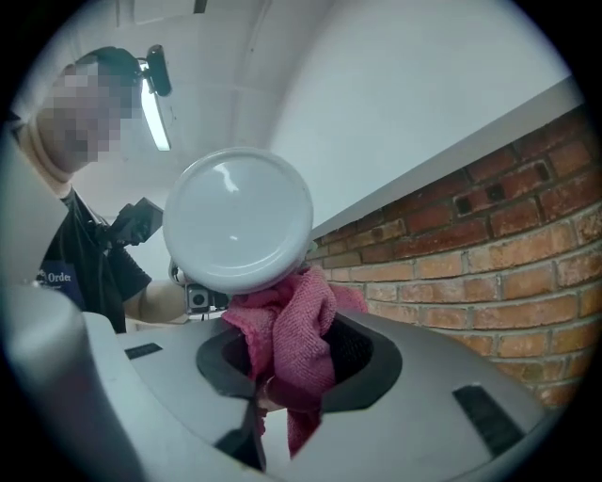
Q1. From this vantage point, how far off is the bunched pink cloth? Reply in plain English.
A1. The camera is 7.3 cm from the bunched pink cloth.

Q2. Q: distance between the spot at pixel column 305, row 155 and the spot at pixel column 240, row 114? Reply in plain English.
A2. Roughly 164.1 cm in a straight line.

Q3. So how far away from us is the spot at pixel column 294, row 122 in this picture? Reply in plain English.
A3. About 76.5 cm from the camera.

